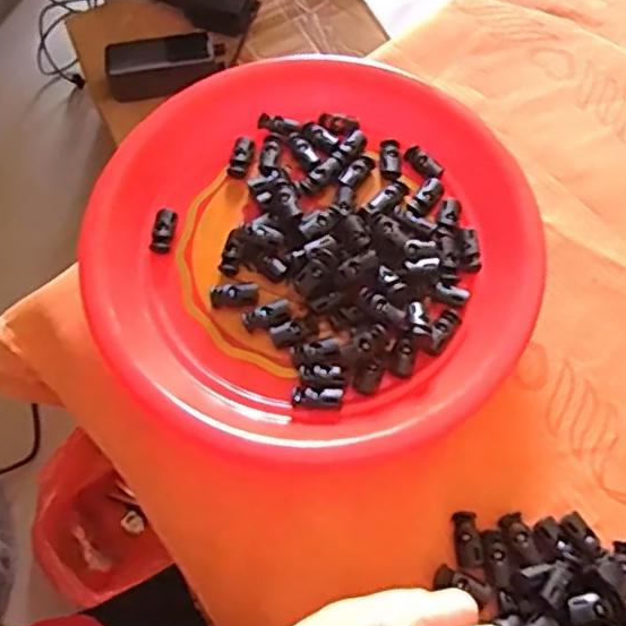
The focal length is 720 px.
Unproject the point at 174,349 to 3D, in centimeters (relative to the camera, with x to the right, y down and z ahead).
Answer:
(-7.6, 1.9, 40.2)

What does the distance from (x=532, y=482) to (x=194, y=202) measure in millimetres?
255

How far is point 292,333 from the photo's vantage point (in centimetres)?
40.4

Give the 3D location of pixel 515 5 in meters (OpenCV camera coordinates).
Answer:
(0.151, -0.230, 0.524)

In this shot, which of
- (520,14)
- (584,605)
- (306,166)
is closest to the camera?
(584,605)

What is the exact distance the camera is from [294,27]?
0.93m

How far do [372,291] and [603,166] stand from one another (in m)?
0.20

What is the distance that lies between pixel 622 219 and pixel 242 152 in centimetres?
24.8

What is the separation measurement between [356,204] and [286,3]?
0.61 meters

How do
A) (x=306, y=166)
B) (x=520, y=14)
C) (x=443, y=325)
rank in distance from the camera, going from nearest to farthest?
(x=443, y=325)
(x=306, y=166)
(x=520, y=14)

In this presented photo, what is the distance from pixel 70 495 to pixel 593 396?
584mm

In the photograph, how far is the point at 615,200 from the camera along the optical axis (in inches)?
18.48

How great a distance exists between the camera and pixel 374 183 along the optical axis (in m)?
0.45

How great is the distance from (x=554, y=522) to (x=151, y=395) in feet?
0.72

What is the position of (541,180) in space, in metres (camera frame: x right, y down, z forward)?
(0.151, -0.088, 0.472)

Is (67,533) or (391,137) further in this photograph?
(67,533)

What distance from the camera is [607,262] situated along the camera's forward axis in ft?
1.47

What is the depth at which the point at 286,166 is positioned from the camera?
17.90 inches

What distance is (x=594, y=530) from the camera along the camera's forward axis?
386mm

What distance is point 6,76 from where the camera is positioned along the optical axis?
113.4cm

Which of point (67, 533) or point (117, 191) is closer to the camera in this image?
point (117, 191)

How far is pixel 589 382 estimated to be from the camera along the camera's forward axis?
42.0 cm

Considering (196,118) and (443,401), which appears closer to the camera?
(443,401)
